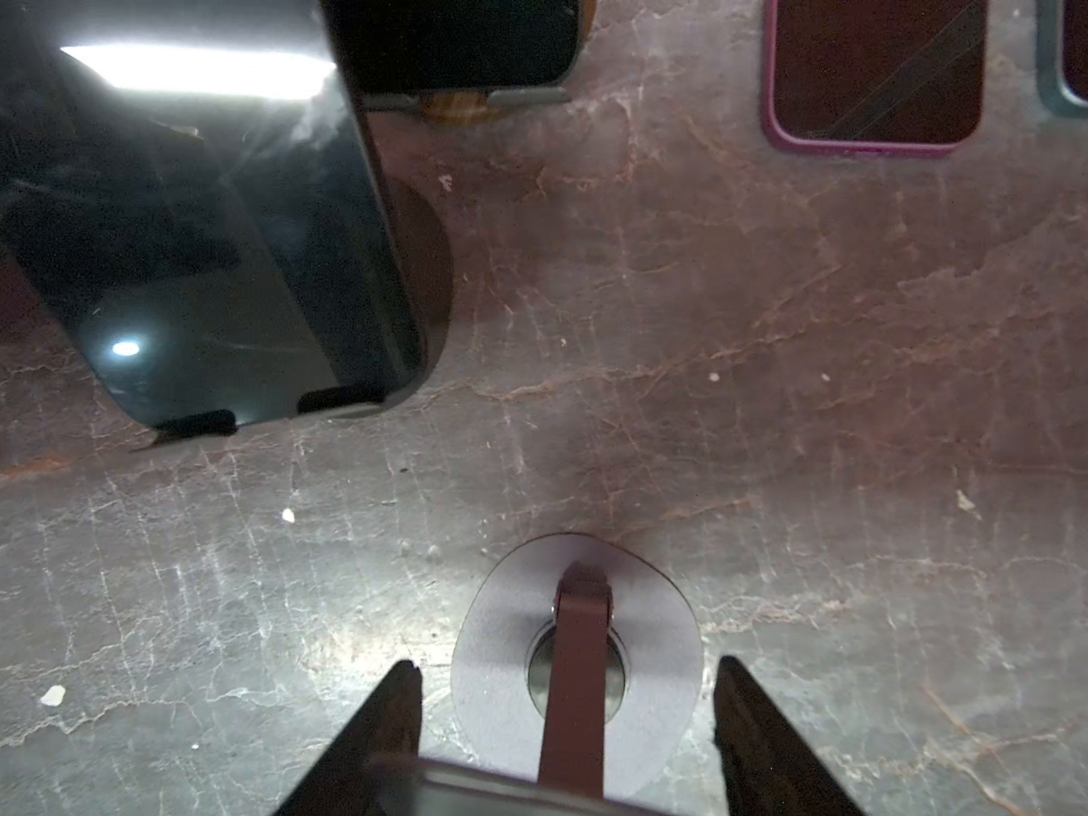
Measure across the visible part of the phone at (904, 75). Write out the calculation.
True span: about 7.2 cm
Edges: (765, 70), (982, 79)
Span in pixels = sqrt((982 - 765)^2 + (79 - 70)^2) = 217 px
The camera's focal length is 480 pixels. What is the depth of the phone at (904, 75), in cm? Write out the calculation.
Distance from the camera = focal length * true span / span in pixels = 480 * 7.2 / 217 = 15.9 cm
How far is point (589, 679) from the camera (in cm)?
13.1
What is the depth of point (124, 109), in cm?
8.1
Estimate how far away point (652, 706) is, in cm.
16.5
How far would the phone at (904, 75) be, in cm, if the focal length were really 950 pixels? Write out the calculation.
Distance from the camera = focal length * true span / span in pixels = 950 * 7.2 / 217 = 31.5 cm
